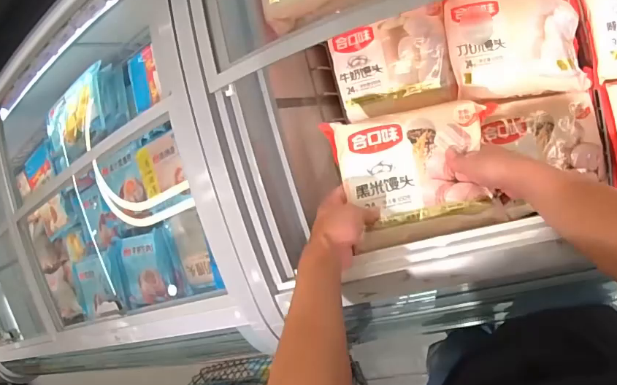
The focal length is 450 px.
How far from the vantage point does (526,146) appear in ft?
2.225

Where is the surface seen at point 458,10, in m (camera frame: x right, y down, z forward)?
(0.226, -0.313, 0.680)

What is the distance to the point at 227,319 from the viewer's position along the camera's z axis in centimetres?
68.7

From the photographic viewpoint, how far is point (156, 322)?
0.772 meters

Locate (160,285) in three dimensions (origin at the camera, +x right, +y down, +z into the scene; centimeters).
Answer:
(-42.5, 23.6, 118.8)

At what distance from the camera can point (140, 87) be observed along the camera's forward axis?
3.561 feet

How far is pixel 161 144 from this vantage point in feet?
3.769

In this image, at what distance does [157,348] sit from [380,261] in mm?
701

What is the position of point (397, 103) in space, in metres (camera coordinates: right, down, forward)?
(0.149, -0.158, 0.769)

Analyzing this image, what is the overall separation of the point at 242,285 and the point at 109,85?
2.372ft

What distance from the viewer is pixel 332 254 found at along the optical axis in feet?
1.664

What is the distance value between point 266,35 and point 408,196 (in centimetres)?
34.4

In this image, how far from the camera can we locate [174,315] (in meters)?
0.739

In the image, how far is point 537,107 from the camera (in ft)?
2.164

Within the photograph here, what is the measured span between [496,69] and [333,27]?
0.300m

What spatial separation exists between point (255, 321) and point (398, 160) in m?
0.317

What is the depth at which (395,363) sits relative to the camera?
1706 mm

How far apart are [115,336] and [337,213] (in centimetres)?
60.7
